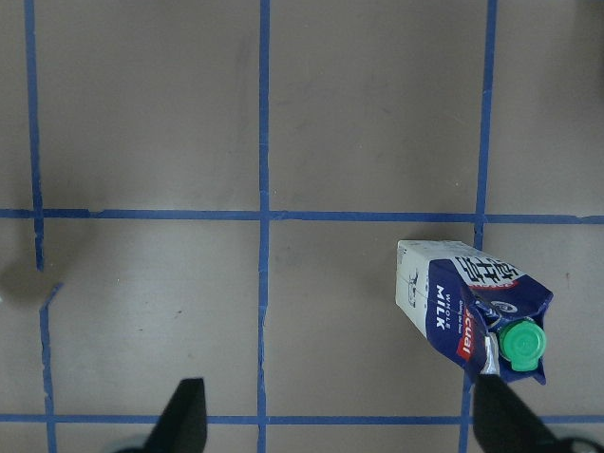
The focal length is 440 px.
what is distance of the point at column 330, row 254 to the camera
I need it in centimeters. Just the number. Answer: 49.2
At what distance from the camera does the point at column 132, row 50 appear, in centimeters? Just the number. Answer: 46.1
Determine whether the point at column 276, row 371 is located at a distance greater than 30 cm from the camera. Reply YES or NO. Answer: YES
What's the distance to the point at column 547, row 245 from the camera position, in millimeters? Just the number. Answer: 494
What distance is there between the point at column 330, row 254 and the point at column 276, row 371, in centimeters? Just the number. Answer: 15.0
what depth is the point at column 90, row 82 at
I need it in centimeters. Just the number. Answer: 46.5
